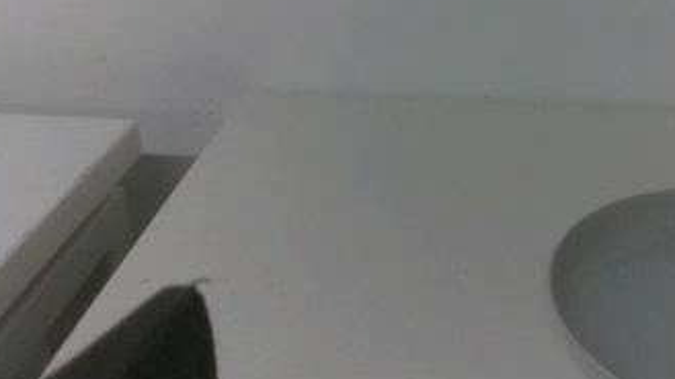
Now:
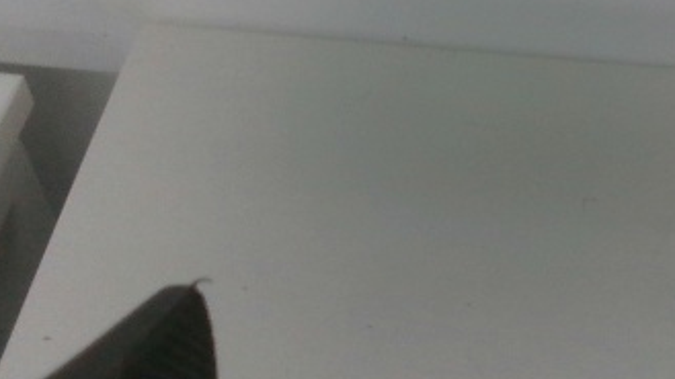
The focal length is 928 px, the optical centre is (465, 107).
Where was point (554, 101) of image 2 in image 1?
[630, 124]
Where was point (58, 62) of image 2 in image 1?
[158, 133]
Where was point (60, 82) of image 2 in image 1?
[157, 155]
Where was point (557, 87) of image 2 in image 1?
[630, 115]
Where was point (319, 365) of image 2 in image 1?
[410, 295]
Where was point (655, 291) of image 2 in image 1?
out of view
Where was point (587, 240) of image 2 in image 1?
out of view
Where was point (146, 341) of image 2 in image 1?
on the gripper
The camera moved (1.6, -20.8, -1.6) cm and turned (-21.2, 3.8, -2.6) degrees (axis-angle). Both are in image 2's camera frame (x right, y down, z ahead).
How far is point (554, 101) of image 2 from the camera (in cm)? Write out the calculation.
Match in image 1: (630, 124)
Lens distortion: small
Corrected for the turn = (630, 124) rotated by (21.2, -3.8, 2.6) degrees = (582, -225)
Parallax in y = -225 - 101 = -326 px
Pixels from centre = -225 - 107 = -332 px
Depth = (focal length × move down - pixels from centre × move ahead) / parallax = (928 × (-20.8) - (-332) × (-1.6)) / (-326) = (-19302.4 - 531.2) / (-326) = -19833.6 / (-326) = 60.8 cm
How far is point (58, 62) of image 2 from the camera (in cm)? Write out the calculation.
Match in image 1: (158, 133)
Lens distortion: small
Corrected for the turn = (158, 133) rotated by (21.2, -3.8, 2.6) degrees = (72, -245)
Parallax in y = -245 - 62 = -307 px
Pixels from centre = -245 - 107 = -352 px
Depth = (focal length × move down - pixels from centre × move ahead) / parallax = (928 × (-20.8) - (-352) × (-1.6)) / (-307) = (-19302.4 - 563.2) / (-307) = -19865.6 / (-307) = 64.7 cm
